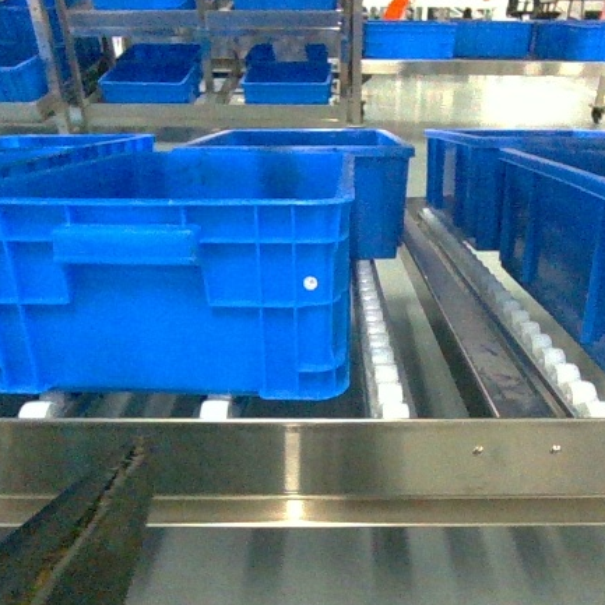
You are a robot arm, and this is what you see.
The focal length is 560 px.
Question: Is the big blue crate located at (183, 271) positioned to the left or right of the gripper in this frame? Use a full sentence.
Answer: Relative to the gripper, the big blue crate located at (183, 271) is on the left.

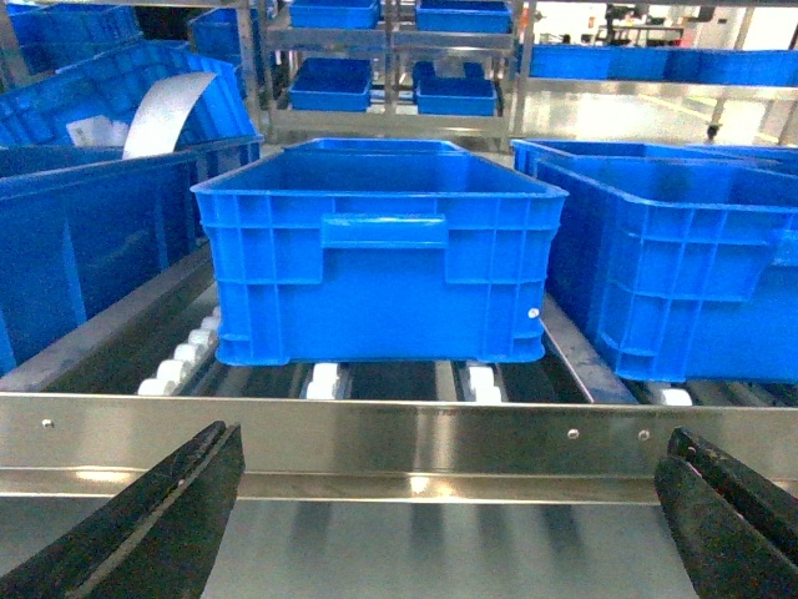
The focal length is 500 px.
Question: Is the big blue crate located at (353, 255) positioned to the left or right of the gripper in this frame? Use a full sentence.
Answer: Relative to the gripper, the big blue crate located at (353, 255) is on the left.

